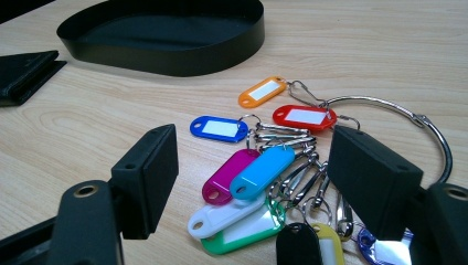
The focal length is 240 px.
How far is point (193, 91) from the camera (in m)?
0.229
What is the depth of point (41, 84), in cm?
27.9
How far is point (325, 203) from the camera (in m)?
0.132
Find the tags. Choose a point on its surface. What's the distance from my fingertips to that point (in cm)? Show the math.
Where the fingertips would meet: at (252, 146), depth ~ 11.2 cm
Tags: at (259, 171), depth ~ 14.2 cm
Forward = object depth - fingertip depth = 14.2 - 11.2 = 3.0 cm
Right of the fingertips ~ 0.7 cm
Down from the fingertips ~ 1.7 cm
Straight-line distance = sqrt(forward**2 + right**2 + down**2) = sqrt(3.0**2 + 0.7**2 + 1.7**2) = 3.5 cm
